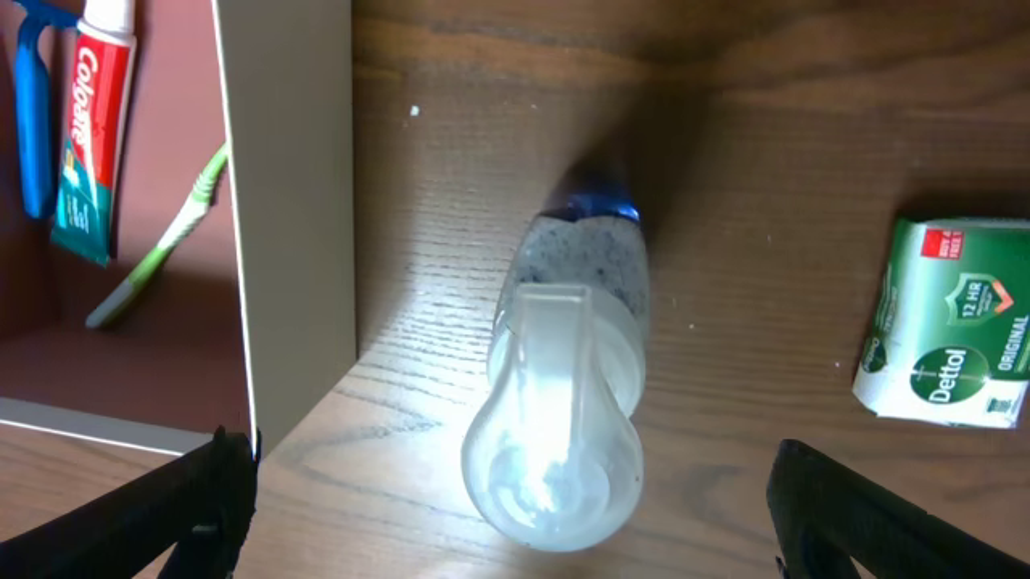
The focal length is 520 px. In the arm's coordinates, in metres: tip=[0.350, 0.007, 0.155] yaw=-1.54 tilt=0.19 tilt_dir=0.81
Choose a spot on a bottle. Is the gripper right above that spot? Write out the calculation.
Bottle: pixel (564, 404)
Going straight down, the gripper lands at: (509, 474)
Offset right in the image ≈ 0.009 m
Offset up in the image ≈ 0.016 m
Image right, in the arm's axes = (cos(yaw), sin(yaw)) = (cos(-1.54), sin(-1.54)) = (0.031, -1.000)
Image up, in the arm's axes = (-sin(yaw), cos(yaw)) = (1.000, 0.031)
Move = offset right × image right + offset up × image up = 0.009 × (0.031, -1.000) + 0.016 × (1.000, 0.031) = (0.016, -0.009) m
New position = tip + move = (0.350, 0.007) + (0.016, -0.009) = (0.366, -0.002) m
Length of the move = √(0.016² + (-0.009)²) = 0.018 m
Lined up (within 0.02 m)? 0.018 < 0.02, so yes
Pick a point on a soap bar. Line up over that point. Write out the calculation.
Soap bar: pixel (950, 324)
Going straight down, the gripper lands at: (509, 474)
Offset right in the image ≈ 0.158 m
Offset up in the image ≈ -0.012 m (measured parallel to the ground, though from here the point appears above the landing spot)
Image right, in the arm's axes = (cos(yaw), sin(yaw)) = (cos(-1.54), sin(-1.54)) = (0.031, -1.000)
Image up, in the arm's axes = (-sin(yaw), cos(yaw)) = (1.000, 0.031)
Move = offset right × image right + offset up × image up = 0.158 × (0.031, -1.000) + (-0.012) × (1.000, 0.031) = (-0.007, -0.158) m
New position = tip + move = (0.350, 0.007) + (-0.007, -0.158) = (0.343, -0.151) m
Length of the move = √((-0.007)² + (-0.158)²) = 0.158 m
Lined up already (within 0.02 m)? 0.158 ≥ 0.02, so no
